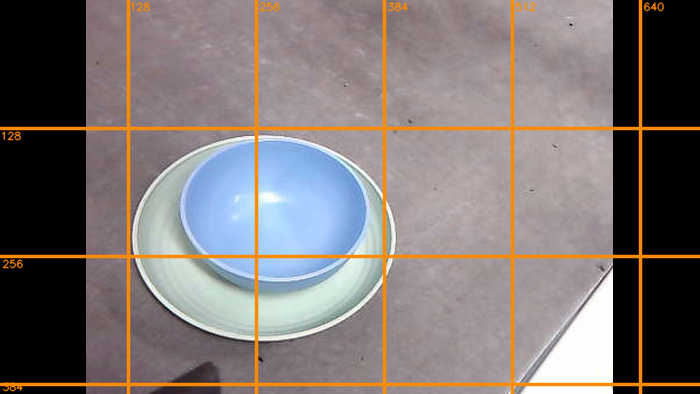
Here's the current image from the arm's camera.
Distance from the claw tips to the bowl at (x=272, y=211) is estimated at 361 millimeters.
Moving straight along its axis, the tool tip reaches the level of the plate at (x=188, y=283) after 266 millimeters.
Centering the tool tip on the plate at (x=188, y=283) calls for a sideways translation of 176 millimeters to the left.
